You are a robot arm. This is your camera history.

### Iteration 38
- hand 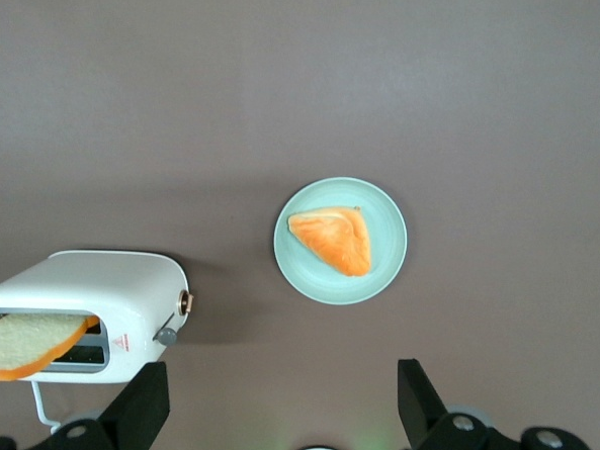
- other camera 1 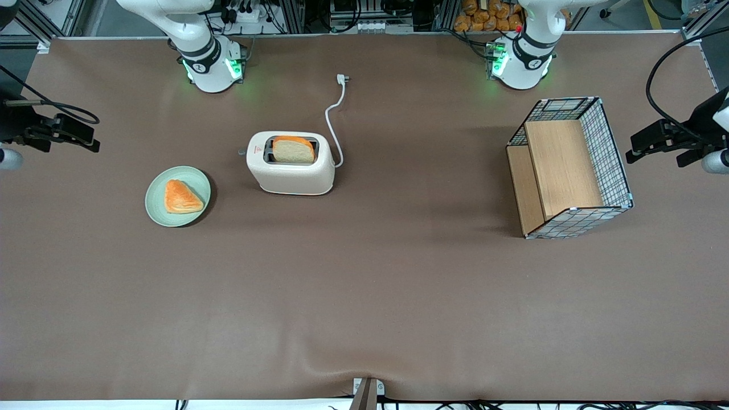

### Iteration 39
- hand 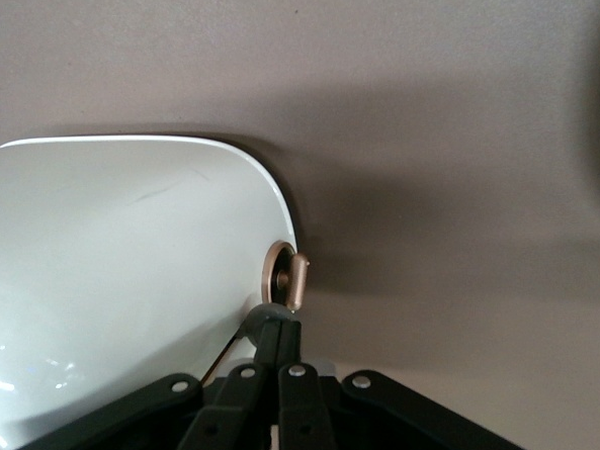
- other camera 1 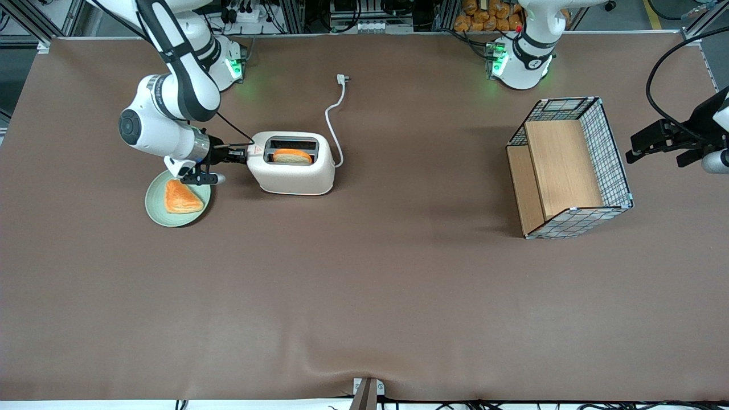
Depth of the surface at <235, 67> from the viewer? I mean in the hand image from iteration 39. 20.4 centimeters
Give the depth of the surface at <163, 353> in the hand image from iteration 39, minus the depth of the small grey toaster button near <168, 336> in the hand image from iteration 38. -37.9 centimeters

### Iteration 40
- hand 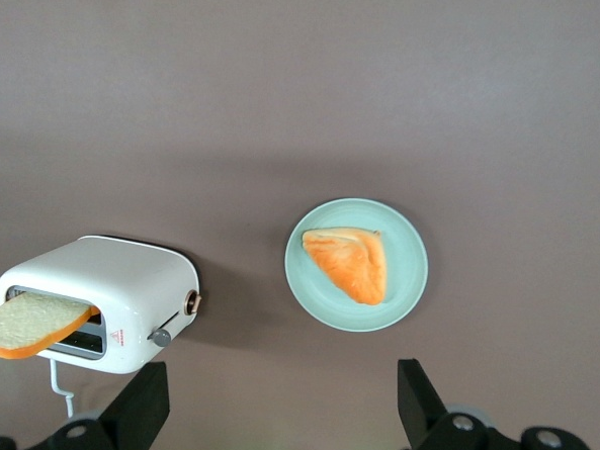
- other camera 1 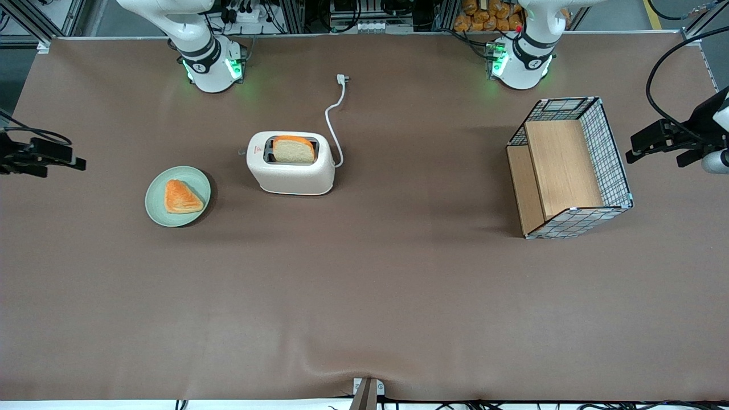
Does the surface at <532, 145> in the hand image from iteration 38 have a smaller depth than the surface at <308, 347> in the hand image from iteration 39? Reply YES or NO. NO
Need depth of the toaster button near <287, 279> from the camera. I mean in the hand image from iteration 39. 20.0 centimeters
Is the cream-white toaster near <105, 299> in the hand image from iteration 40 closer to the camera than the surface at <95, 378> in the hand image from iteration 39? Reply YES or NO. NO
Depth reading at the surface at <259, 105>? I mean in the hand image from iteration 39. 20.9 centimeters
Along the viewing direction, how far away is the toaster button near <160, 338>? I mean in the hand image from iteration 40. 50.1 centimeters
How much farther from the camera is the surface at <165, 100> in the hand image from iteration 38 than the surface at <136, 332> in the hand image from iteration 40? 7.8 centimeters
